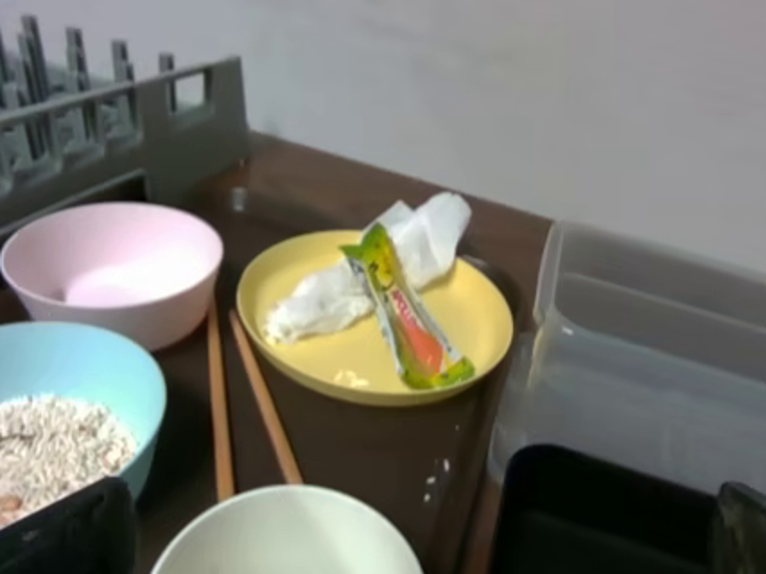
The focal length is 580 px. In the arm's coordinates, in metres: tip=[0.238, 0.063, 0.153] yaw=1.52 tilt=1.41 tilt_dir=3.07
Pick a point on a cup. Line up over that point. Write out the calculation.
Cup: pixel (286, 565)
Where the gripper would land: below the picture
Error right in the picture ≈ -0.032 m
Error up in the picture ≈ 0.066 m
Picture right, in the arm's axes = (cos(yaw), sin(yaw)) = (cos(1.52), sin(1.52)) = (0.051, 0.999)
Picture up, in the arm's axes = (-sin(yaw), cos(yaw)) = (-0.999, 0.051)
Move = error right * picture right + error up * picture up = -0.032 * (0.051, 0.999) + 0.066 * (-0.999, 0.051) = (-0.068, -0.029) m
New position = tip + move = (0.238, 0.063) + (-0.068, -0.029) = (0.170, 0.034) m
Length of the move = sqrt((-0.068)^2 + (-0.029)^2) = 0.074 m
Lined up before the move (within 0.02 m)? 0.074 >= 0.02, so no
